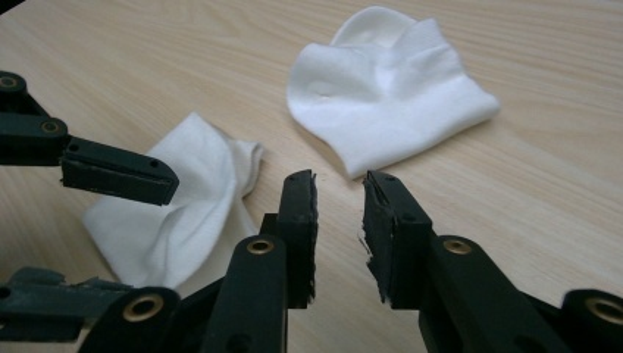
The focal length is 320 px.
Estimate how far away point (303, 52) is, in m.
0.17
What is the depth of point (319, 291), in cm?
13.4
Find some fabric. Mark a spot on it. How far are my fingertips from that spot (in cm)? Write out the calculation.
Where the fingertips would meet: pixel (336, 194), depth ≈ 11.2 cm
Fabric: pixel (385, 96), depth ≈ 17.1 cm
Forward = object depth − fingertip depth = 17.1 − 11.2 = 5.9 cm
Right of the fingertips ≈ 3.1 cm
Down from the fingertips ≈ -4.9 cm
Straight-line distance = √(forward² + right² + down²) = √(5.9² + 3.1² + (-4.9)²) = 8.3 cm
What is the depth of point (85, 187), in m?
0.13
